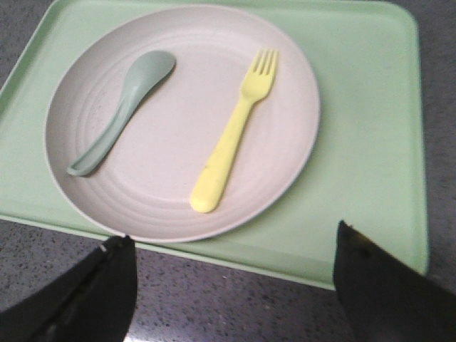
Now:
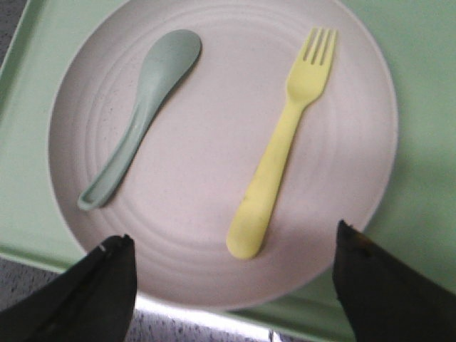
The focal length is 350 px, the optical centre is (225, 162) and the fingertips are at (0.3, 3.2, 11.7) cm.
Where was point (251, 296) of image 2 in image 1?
[206, 232]
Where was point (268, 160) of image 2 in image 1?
[224, 139]
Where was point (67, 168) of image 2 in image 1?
[60, 144]
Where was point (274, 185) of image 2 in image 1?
[229, 156]
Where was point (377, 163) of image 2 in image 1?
[306, 142]
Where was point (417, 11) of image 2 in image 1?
[339, 42]
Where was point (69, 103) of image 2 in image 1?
[66, 98]
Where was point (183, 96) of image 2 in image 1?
[159, 97]
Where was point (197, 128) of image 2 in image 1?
[169, 119]
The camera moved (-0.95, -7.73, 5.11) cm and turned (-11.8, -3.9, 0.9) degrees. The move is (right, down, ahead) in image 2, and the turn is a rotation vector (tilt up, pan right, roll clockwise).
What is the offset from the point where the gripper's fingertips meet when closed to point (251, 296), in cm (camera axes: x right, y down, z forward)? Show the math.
Match in image 1: (206, 232)
Lens distortion: small
Corrected for the turn = (206, 232) rotated by (11.8, 3.9, -0.9) degrees = (231, 159)
Disparity in y = 159 − 296 = -137 px
Pixels from centre = 159 − 162 = -3 px
Depth = (focal length × move down − pixels from centre × move ahead) ÷ disparity = (350 × (-7.73) − (-3) × 5.11) ÷ (-137) = (-2705.5 − (-15.33)) ÷ (-137) = -2690.17 ÷ (-137) = 19.6 cm
Right of the camera = (x − centre x) × depth ÷ focal length = (251 − 225) × 19.6 ÷ 350 = 1.5 cm
Down from the camera = (y − centre y) × depth ÷ focal length = (296 − 162) × 19.6 ÷ 350 = 7.5 cm
From the fingertips = (right, down, depth) − fingertips = (1.5, 7.5, 19.6) − (0.3, 3.2, 11.7) = (1.2, 4.3, 7.9) cm
Between the fingers? no
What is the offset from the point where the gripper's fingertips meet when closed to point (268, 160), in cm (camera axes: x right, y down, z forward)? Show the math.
Match in image 1: (224, 139)
Lens distortion: small
Corrected for the turn = (224, 139) rotated by (11.8, 3.9, -0.9) degrees = (247, 64)
Disparity in y = 64 − 160 = -96 px
Pixels from centre = 64 − 162 = -98 px
Depth = (focal length × move down − pixels from centre × move ahead) ÷ disparity = (350 × (-7.73) − (-98) × 5.11) ÷ (-96) = (-2705.5 − (-500.78)) ÷ (-96) = -2204.72 ÷ (-96) = 23.0 cm
Right of the camera = (x − centre x) × depth ÷ focal length = (268 − 225) × 23.0 ÷ 350 = 2.8 cm
Down from the camera = (y − centre y) × depth ÷ focal length = (160 − 162) × 23.0 ÷ 350 = -0.1 cm
From the fingertips = (right, down, depth) − fingertips = (2.8, -0.1, 23.0) − (0.3, 3.2, 11.7) = (2.5, -3.3, 11.3) cm
Between the fingers? no
